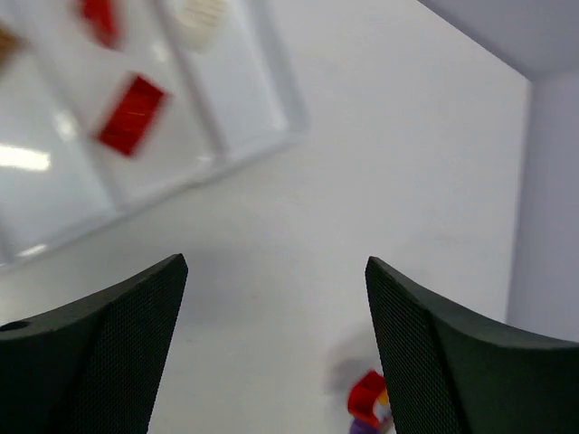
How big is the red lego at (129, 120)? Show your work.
True size ≈ 6.0 cm
Opposite edges: (113, 147), (153, 85)
Apparent size = √((153 − 113)² + (147 − 85)²) = 74 px
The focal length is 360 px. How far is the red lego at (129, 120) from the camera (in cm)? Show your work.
Depth = focal length × true size / apparent size = 360 × 6.0 / 74 = 29.2 cm
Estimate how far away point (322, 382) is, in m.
0.442
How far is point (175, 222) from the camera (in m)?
0.324
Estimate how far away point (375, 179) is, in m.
0.467
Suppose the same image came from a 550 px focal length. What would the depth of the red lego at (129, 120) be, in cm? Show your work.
Depth = focal length × true size / apparent size = 550 × 6.0 / 74 = 44.6 cm
